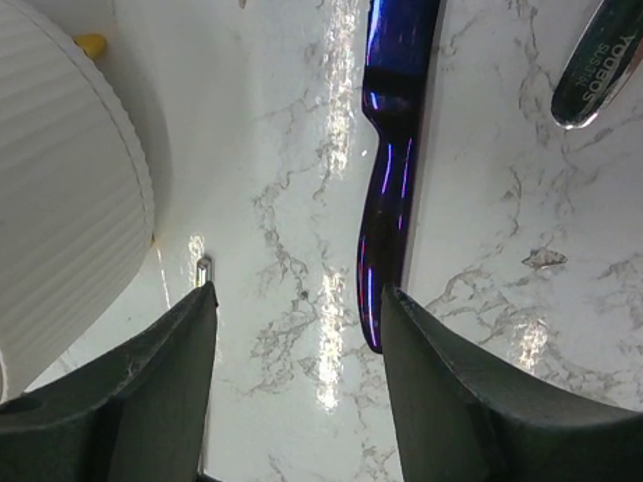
Checking: how far is the spot at (145, 80) from my camera right now? Reply in plain English. Answer: Looking through the camera, the spot at (145, 80) is about 20.0 centimetres away.
Going by depth from the camera, is the spot at (640, 0) the nearer one relative to the spot at (544, 197)? Answer: Yes
How far off is the spot at (502, 385) from whoever took this picture? Reply in plain English. Answer: The spot at (502, 385) is at a depth of 8.4 centimetres.
What depth does the camera see the spot at (487, 316) at? Reply in plain English. Answer: Relative to the camera, the spot at (487, 316) sits at a depth of 20.1 centimetres.
